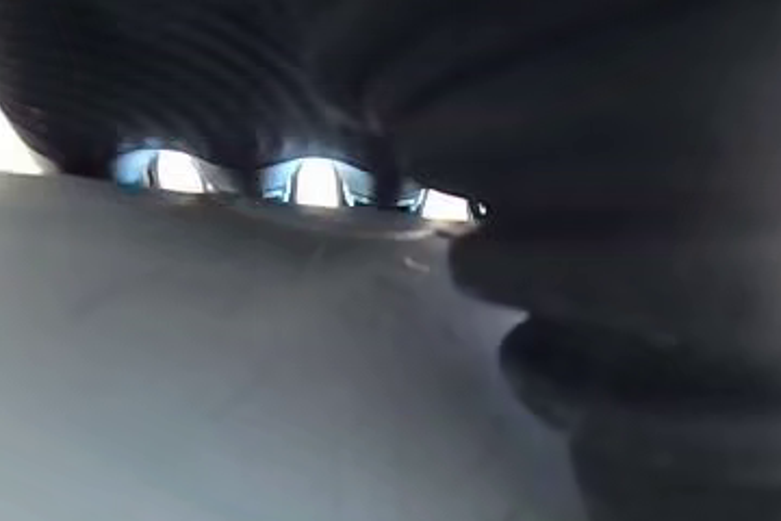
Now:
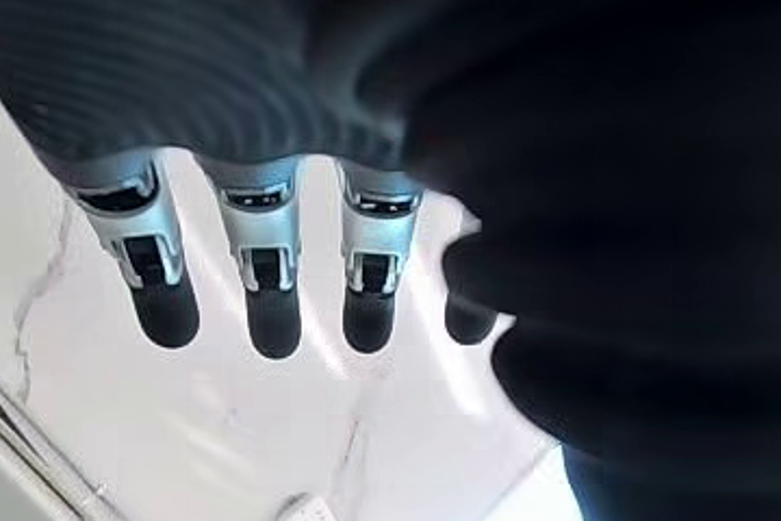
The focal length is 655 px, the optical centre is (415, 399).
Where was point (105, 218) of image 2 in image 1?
moved
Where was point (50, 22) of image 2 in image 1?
on the gripper
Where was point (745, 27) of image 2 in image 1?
on the gripper
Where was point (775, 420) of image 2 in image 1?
on the gripper
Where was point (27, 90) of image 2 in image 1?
on the gripper
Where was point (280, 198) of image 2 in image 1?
on the gripper
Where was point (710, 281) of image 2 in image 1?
on the gripper
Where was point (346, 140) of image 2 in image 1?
on the gripper
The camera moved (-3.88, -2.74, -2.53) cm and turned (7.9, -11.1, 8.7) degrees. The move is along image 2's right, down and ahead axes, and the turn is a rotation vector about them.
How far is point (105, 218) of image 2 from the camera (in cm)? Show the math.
In image 1: it moved, so can't triangulate
Estimated depth ≈ 13.0 cm
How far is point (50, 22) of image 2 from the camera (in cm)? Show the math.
In image 1: it moves with the camera, so can't triangulate
Estimated depth ≈ 6.6 cm
